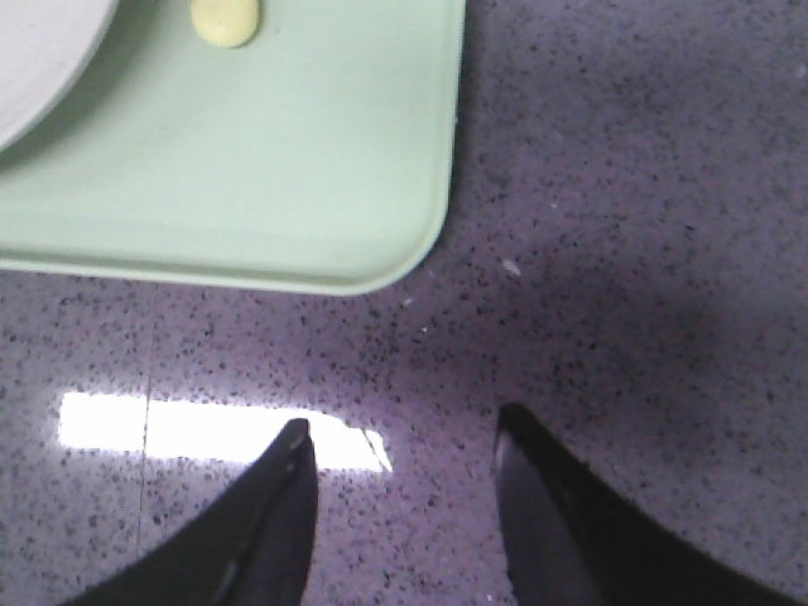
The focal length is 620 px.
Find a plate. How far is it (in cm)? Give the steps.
Location: (282, 163)
Edges: (232, 49), (232, 285)
Apparent size = 285 - 49 = 236 px
True size ≈ 8.2 cm
Distance = focal length · true size / apparent size = 620 · 8.2 / 236 = 21.5 cm
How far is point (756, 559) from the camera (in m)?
0.215
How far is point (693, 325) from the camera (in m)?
0.216
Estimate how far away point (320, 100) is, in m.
0.216
